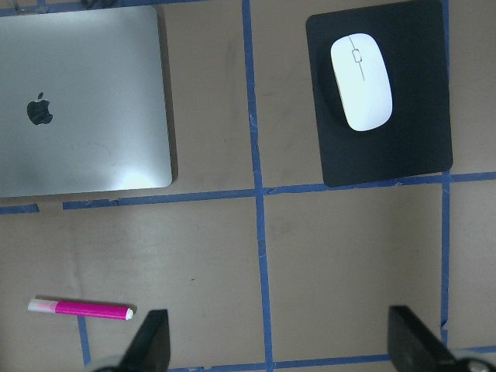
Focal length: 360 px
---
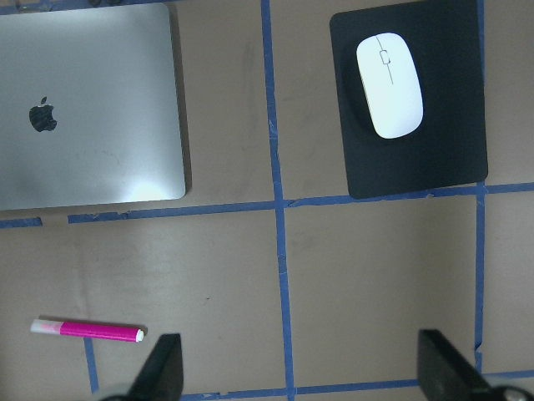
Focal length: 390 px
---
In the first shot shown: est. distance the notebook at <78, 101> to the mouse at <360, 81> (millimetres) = 336
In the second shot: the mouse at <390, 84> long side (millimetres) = 113
